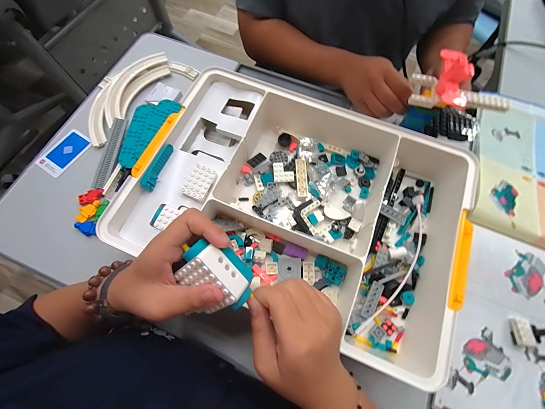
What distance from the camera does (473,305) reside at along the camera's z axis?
13.51 inches

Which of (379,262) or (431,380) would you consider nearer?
(431,380)

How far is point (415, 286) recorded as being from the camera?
33.7cm

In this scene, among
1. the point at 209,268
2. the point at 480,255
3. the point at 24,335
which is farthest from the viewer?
the point at 480,255

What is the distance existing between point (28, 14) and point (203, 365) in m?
1.055

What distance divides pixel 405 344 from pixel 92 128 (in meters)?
0.587

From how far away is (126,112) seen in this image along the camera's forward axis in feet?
1.454

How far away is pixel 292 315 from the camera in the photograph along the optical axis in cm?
19.1

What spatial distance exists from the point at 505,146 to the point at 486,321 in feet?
0.999

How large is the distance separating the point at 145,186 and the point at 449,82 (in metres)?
0.422

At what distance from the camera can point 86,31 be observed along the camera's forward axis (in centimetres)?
92.0

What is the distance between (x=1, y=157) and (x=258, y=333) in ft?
4.982

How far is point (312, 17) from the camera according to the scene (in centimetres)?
47.5

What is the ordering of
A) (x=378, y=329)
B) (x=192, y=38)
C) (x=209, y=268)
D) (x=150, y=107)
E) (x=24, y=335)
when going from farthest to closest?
(x=192, y=38), (x=150, y=107), (x=378, y=329), (x=24, y=335), (x=209, y=268)

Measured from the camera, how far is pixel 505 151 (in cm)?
43.1

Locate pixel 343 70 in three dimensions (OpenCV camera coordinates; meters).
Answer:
(0.127, -0.242, 0.440)

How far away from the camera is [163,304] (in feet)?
0.627

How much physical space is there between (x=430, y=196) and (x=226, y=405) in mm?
387

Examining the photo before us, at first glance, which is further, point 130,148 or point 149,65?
point 149,65

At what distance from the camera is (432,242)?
1.135 feet

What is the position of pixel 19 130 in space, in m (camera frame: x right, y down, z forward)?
(-1.101, -0.320, 1.064)

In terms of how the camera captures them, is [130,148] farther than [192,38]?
No

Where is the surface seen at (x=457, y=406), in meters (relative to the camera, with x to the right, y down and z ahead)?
(0.230, 0.251, 0.304)
